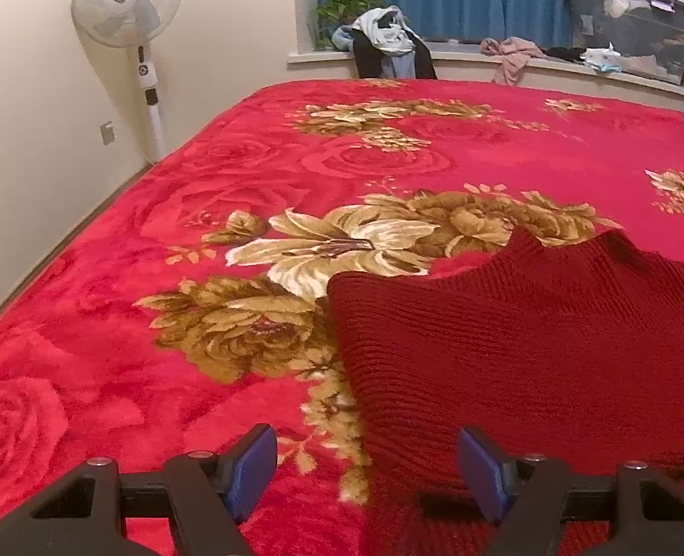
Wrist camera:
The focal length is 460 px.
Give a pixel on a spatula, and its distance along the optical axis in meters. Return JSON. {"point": null, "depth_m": null}
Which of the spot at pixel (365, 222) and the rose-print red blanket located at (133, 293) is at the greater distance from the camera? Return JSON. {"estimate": "spot at pixel (365, 222)"}
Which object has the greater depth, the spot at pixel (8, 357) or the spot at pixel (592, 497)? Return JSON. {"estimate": "spot at pixel (8, 357)"}
